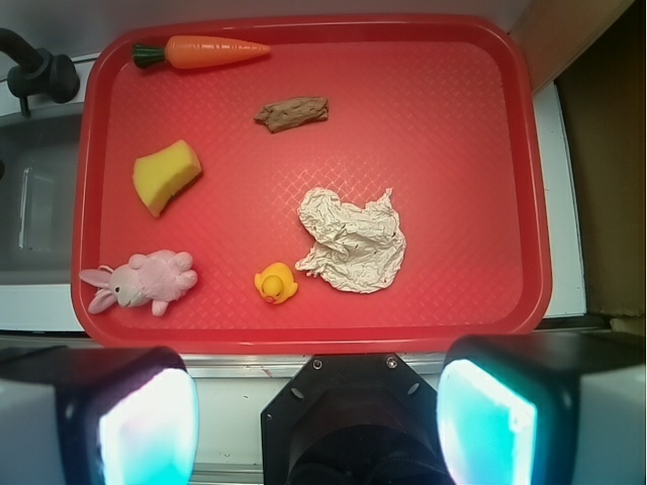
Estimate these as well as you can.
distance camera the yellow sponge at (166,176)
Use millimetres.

270 mm

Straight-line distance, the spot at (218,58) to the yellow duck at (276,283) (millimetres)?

213 mm

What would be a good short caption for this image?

Toys and crumpled paper on a red tray

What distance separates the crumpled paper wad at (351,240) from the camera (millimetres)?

265 mm

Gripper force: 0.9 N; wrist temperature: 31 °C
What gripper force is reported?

0.9 N

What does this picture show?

It shows a red tray seen from above with a few small toys, a yellow sponge-like block, a brown piece and crumpled paper spread across it.

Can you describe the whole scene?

A red tray holds a toy carrot, a brown bark-like piece, a yellow sponge-like block, a pink plush rabbit, a small yellow duck and a crumpled sheet of pale paper. A grey sink with a dark faucet is partly visible on the left. Parts of a gripper, with two glowing pale blue areas, show along the bottom edge.

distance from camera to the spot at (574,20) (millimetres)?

226 mm

